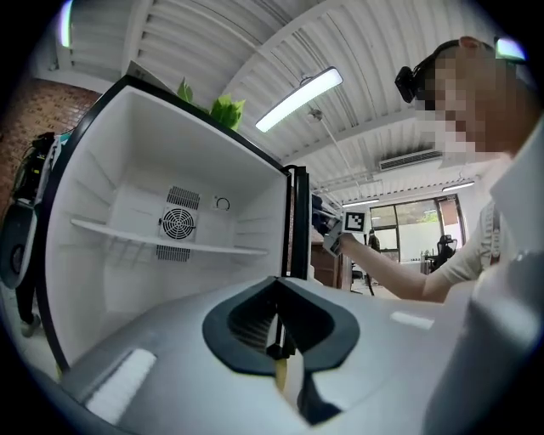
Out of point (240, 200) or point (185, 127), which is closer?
point (185, 127)

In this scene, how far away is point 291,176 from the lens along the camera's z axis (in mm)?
329

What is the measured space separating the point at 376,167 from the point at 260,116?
290.3cm

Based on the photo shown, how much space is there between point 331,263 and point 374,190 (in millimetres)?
3823

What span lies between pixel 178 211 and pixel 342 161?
10.499ft

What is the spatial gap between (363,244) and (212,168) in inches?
18.25

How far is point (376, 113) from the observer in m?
1.373

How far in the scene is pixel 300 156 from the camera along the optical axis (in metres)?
2.489

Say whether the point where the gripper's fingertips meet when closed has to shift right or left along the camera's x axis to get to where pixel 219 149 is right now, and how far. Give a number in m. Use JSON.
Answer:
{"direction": "left", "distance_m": 0.113}

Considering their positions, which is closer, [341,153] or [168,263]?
[168,263]

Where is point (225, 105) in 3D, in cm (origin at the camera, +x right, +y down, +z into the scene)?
(-13.7, -31.3, 29.7)

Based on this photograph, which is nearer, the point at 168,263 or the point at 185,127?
the point at 185,127

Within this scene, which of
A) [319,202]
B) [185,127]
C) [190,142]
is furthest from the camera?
[319,202]

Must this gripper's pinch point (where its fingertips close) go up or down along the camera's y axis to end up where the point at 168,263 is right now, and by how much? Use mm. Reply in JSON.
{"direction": "down", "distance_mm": 76}

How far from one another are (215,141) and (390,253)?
5241 millimetres

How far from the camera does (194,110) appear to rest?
0.521 feet

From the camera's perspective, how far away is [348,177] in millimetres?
3164

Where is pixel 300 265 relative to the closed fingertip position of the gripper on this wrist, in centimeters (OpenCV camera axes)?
(5.2, 6.1, 16.1)

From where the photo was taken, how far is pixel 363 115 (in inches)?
58.15

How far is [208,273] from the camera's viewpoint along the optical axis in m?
0.344

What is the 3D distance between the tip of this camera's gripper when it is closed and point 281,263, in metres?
0.183

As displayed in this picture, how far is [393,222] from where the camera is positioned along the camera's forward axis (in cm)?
336.5

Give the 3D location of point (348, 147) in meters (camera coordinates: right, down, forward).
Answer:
(1.490, -1.329, 2.203)

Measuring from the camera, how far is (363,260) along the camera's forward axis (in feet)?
1.041

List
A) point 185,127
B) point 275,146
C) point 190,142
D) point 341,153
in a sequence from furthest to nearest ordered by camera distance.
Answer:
point 275,146 > point 341,153 > point 190,142 > point 185,127

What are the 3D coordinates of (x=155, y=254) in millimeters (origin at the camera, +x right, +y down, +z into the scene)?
(-292, 100, 247)

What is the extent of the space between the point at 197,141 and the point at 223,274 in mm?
373
